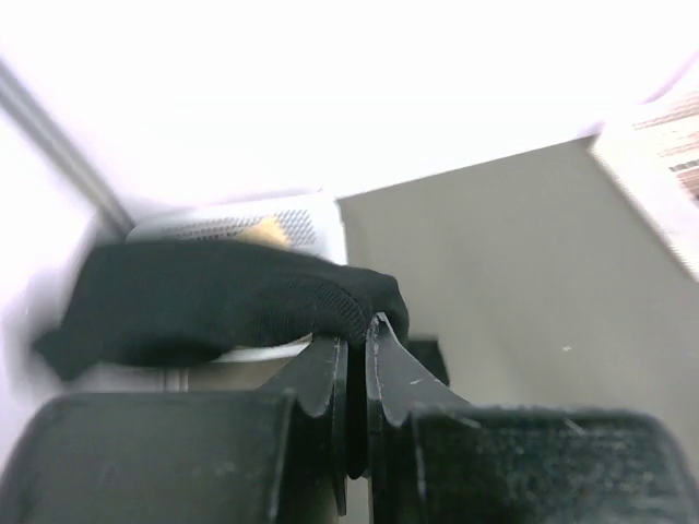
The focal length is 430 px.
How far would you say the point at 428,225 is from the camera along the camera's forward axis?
79.0 centimetres

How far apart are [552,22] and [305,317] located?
2.297ft

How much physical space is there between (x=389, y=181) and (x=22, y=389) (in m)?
0.643

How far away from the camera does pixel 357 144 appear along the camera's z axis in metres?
0.738

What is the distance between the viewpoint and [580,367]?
0.638 meters

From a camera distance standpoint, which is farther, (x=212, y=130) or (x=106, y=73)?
(x=212, y=130)

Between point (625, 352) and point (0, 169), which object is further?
point (625, 352)

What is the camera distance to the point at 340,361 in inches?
3.72

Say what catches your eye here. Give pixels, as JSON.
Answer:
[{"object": "black cloth", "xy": [218, 300]}]

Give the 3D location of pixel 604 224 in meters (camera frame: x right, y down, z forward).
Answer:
(0.450, -0.069, 0.764)

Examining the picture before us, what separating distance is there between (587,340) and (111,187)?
79.1 centimetres

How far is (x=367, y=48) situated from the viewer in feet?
1.951

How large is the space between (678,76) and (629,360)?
21.97 inches

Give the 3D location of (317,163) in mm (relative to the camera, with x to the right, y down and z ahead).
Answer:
(-67, -175, 751)

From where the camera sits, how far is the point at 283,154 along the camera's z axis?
28.20 inches

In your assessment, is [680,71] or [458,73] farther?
[680,71]

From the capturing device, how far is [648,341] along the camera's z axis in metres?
0.651

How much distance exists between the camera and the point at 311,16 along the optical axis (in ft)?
1.775
